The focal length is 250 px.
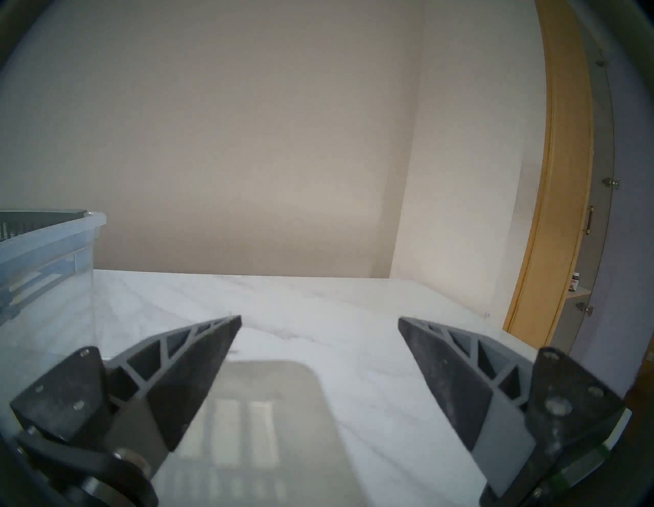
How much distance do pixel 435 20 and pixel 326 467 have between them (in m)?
1.464

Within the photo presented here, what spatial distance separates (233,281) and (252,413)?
1.657 feet

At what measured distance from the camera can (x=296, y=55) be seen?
2.833ft

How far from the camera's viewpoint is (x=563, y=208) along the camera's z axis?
71.5 cm

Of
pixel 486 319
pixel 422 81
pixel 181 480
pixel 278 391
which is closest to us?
pixel 181 480

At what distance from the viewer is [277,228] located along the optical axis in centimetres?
100.6

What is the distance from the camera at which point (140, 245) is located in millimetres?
870

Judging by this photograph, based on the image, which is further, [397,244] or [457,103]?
[397,244]

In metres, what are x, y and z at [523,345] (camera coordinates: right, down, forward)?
(0.497, 0.237, 0.540)

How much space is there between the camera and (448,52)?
83.4 cm

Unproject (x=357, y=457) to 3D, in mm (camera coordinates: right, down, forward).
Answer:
(40, 242, 259)

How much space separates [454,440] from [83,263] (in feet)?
1.768

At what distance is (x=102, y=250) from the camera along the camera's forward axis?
82.9cm

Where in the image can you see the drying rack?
[43,214]

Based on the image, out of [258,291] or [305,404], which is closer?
[305,404]

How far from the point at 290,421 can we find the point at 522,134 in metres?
0.869

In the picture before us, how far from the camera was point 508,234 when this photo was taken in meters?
0.659

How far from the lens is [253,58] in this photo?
2.711 ft
